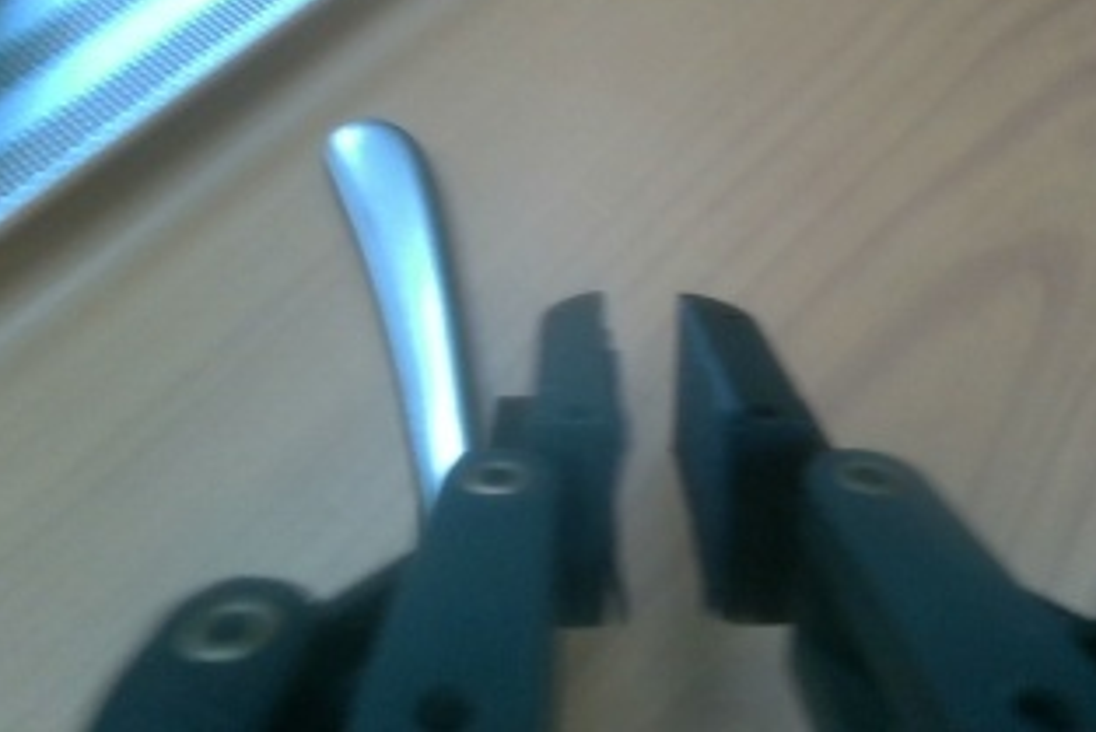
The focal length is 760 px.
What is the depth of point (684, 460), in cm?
10.2
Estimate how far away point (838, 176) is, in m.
0.153
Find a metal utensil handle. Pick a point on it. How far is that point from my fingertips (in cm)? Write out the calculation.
Where the fingertips would meet: pixel (632, 362), depth ≈ 11.4 cm
Metal utensil handle: pixel (393, 225), depth ≈ 14.1 cm
Ahead = object depth - fingertip depth = 14.1 - 11.4 = 2.7 cm
Right of the fingertips ≈ -4.2 cm
Down from the fingertips ≈ -2.3 cm
Distance = √(ahead² + right² + down²) = √(2.7² + (-4.2)² + (-2.3)²) = 5.5 cm
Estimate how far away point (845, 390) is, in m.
0.135
